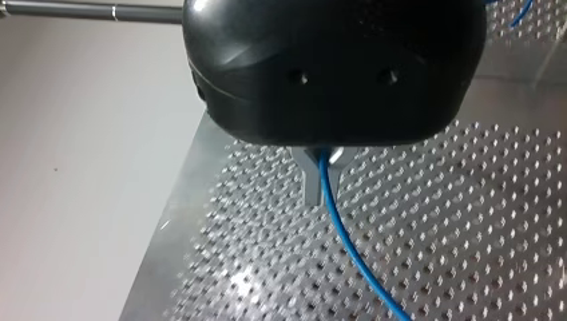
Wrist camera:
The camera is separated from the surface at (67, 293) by 44.9 cm.
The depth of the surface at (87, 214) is 49.2 cm.
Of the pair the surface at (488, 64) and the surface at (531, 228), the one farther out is the surface at (488, 64).
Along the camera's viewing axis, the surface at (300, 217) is 42.9 cm out.
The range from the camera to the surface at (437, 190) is 41.1 cm.
